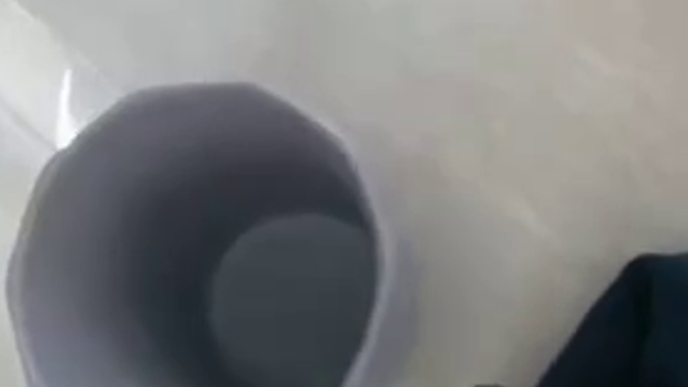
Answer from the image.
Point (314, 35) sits 296 mm from the camera.
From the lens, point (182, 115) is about 189 mm away.
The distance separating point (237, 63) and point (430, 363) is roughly 129 mm.
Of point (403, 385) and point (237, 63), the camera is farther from point (237, 63).
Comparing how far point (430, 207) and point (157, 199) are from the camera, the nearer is point (157, 199).
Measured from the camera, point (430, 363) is 258 mm away.
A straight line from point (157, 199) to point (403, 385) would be 100 mm long.
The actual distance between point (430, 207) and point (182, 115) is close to 107 mm.
